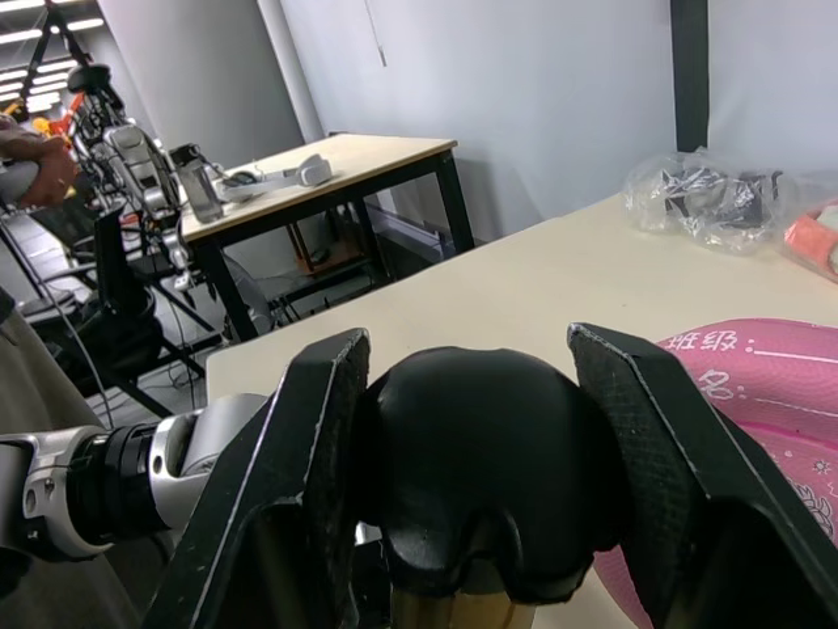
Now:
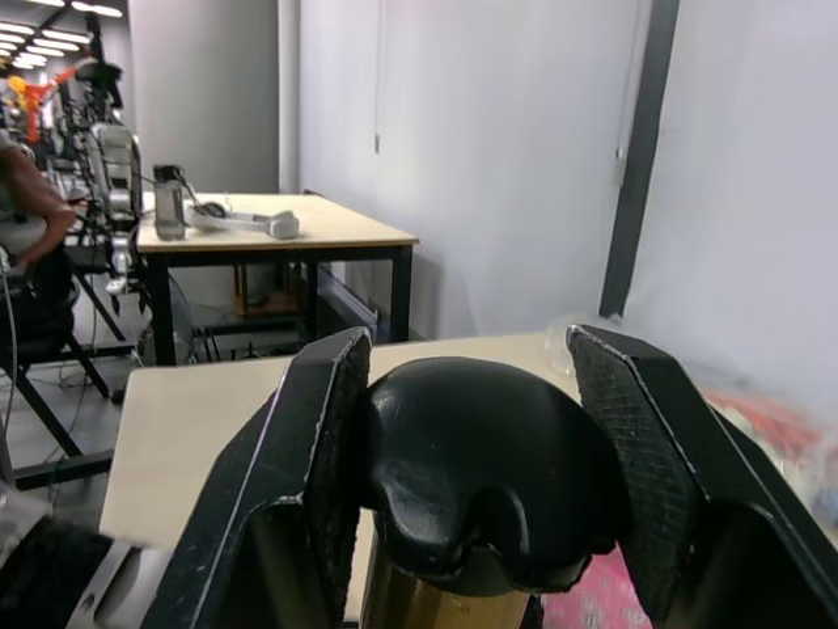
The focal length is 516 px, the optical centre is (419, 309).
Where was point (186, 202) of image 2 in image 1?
[215, 180]
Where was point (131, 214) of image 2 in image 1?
[170, 209]
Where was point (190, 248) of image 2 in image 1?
[232, 223]
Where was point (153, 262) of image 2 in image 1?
[204, 248]
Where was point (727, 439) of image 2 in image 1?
on the gripper
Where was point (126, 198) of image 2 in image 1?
[160, 195]
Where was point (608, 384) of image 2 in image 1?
on the gripper
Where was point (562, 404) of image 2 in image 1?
on the gripper
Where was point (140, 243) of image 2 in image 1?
[185, 233]
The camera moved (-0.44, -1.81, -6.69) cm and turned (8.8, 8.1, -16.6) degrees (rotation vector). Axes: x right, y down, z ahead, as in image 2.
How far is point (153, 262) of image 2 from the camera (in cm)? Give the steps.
Same point in image 1: (204, 248)
Lens distortion: small
With the camera's turn undone = (204, 248) rotated by (-8.8, -8.1, 16.6) degrees = (135, 252)
Parallax in x = 135 − 153 = -18 px
Pixels from centre = 135 − 419 = -284 px
Depth = (focal length × move right − pixels from centre × move ahead) ÷ parallax = (516 × (-0.44) − (-284) × (-6.69)) ÷ (-18) = (-227.04 − 1899.96) ÷ (-18) = -2127 ÷ (-18) = 118.2 cm
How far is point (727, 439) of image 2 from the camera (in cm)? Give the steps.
Same point in image 1: it moves with the camera, so can't triangulate
Depth ≈ 6.3 cm
